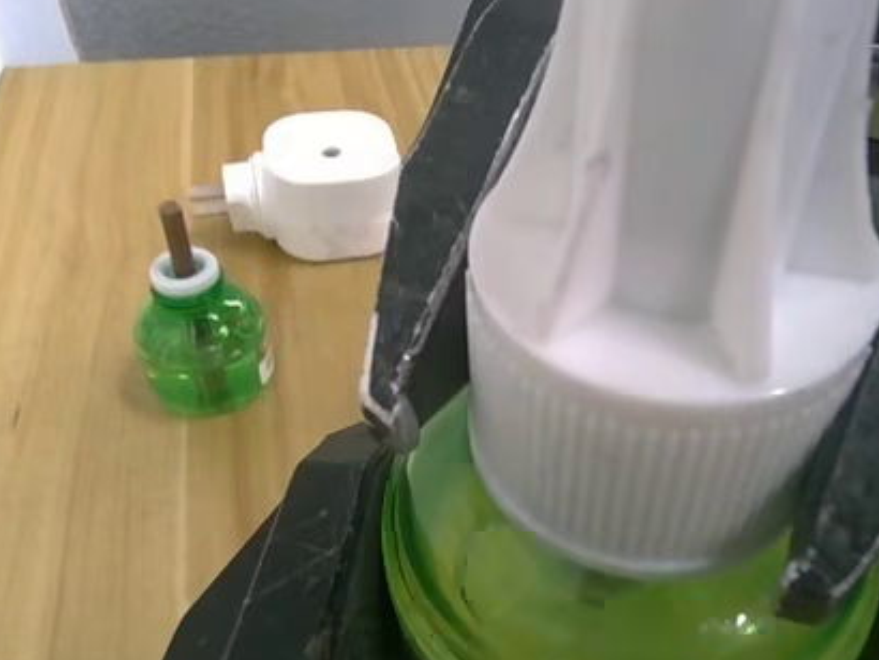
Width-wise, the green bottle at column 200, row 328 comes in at 40 mm.
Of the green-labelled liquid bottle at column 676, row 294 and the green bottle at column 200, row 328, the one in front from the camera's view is the green-labelled liquid bottle.
